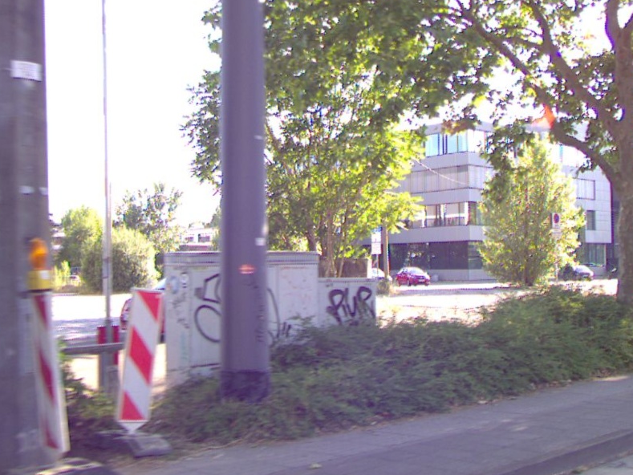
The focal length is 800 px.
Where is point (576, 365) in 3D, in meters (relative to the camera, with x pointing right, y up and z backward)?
(3.16, -1.51, -10.01)

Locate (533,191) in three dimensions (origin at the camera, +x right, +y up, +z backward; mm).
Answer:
(13546, 2762, -51489)

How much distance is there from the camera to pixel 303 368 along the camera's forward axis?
8.67 m

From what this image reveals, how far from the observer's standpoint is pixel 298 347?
30.2 ft

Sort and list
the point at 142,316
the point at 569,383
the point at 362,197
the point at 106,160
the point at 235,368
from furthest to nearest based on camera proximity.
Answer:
the point at 362,197 > the point at 569,383 > the point at 106,160 > the point at 235,368 > the point at 142,316

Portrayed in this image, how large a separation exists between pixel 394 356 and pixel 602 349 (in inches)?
145

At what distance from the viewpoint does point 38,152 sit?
223 inches

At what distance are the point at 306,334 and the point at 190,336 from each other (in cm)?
148

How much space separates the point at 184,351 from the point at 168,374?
37cm

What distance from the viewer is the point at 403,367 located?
28.6 feet

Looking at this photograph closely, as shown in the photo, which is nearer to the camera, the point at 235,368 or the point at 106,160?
the point at 235,368

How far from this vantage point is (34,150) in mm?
5614

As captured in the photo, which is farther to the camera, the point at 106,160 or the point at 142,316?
the point at 106,160

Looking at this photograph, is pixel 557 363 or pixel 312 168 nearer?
pixel 557 363

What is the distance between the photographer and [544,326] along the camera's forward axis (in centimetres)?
1034

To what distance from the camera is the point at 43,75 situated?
574cm

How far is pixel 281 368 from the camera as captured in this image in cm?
858

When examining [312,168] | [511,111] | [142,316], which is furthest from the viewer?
[312,168]

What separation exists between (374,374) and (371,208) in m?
19.2

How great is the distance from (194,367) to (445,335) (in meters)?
2.85

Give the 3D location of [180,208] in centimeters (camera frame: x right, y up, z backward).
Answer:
(-1276, 262, -7358)

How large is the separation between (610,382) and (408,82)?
6679 mm

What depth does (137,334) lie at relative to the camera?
6256 mm
